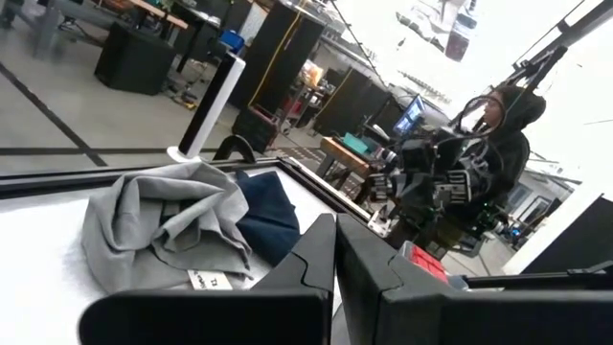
From the viewpoint of this photo, pixel [91, 123] is 2.32 m away.
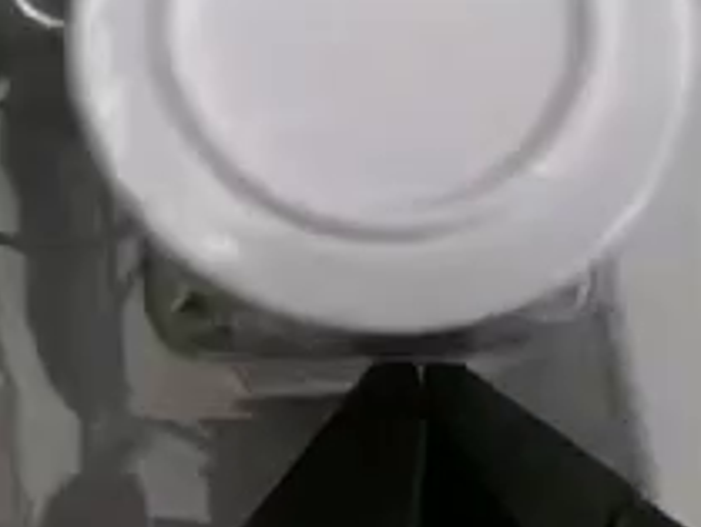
From the viewpoint of this photo, pixel [689, 169] is 0.19 m away.
